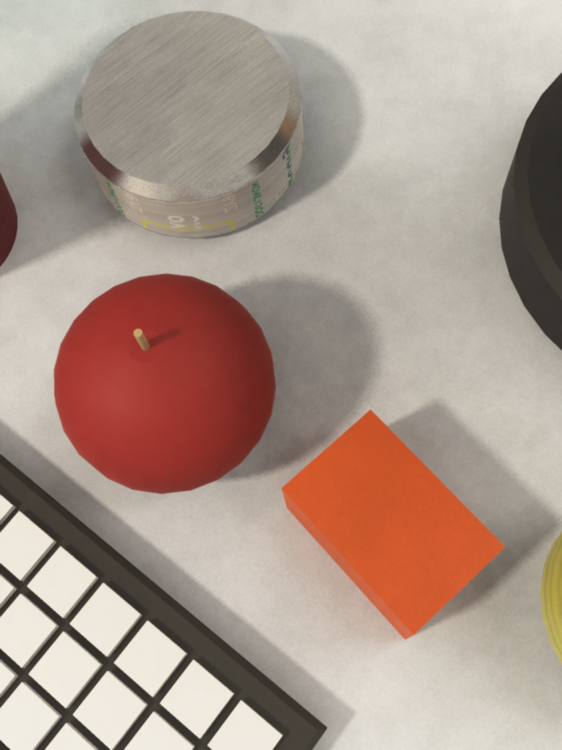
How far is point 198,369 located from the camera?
246 millimetres

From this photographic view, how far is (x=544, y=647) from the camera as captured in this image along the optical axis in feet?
0.898

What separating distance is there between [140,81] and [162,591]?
0.604 ft

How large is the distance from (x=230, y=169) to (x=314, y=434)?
3.88 inches

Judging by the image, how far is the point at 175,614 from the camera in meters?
0.270

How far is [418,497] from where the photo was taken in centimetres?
26.0

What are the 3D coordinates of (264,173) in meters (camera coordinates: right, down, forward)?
(-0.006, -0.073, 0.305)

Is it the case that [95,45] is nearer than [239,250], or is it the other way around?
[239,250]

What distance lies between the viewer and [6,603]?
275mm

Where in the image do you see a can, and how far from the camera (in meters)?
(192, 123), 0.308 meters

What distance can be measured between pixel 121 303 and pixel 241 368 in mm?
41

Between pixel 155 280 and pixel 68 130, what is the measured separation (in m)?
0.126

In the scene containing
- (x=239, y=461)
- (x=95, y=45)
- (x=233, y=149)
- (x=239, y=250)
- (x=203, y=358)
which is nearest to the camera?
(x=203, y=358)

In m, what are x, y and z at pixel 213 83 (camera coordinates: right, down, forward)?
(-0.025, -0.108, 0.313)

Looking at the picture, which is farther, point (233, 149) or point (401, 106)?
point (401, 106)

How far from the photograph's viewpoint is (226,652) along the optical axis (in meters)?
0.266

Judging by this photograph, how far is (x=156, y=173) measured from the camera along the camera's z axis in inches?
11.87

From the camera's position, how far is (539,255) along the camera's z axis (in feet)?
0.934
